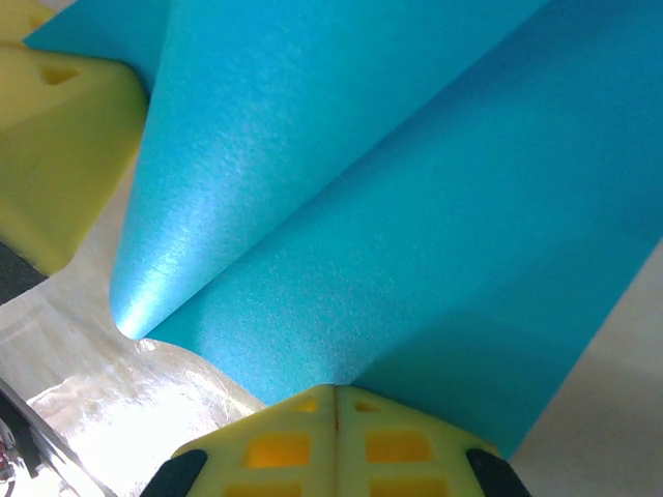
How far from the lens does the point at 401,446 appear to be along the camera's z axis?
7.1 centimetres

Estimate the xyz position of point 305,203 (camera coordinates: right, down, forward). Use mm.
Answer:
(-5, -9, 77)

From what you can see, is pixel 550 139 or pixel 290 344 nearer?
pixel 550 139

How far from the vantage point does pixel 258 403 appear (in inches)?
4.41

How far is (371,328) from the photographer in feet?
0.262

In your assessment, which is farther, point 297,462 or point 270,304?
point 270,304

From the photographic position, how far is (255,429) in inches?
2.79

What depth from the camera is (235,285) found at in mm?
97

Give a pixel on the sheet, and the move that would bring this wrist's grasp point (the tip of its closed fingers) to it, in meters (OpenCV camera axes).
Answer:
(394, 207), offset (0.010, -0.043, -0.025)

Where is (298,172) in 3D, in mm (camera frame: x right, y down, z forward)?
(-5, -14, 68)

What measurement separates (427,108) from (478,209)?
0.055 ft

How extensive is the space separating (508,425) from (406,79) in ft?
0.195

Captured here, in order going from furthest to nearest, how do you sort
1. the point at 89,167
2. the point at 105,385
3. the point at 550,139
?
the point at 105,385
the point at 89,167
the point at 550,139

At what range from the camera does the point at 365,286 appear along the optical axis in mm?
78

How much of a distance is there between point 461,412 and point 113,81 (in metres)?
0.089

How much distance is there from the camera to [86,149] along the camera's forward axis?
73 mm

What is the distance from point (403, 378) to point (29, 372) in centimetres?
26.0

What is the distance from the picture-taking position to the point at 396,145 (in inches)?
2.52
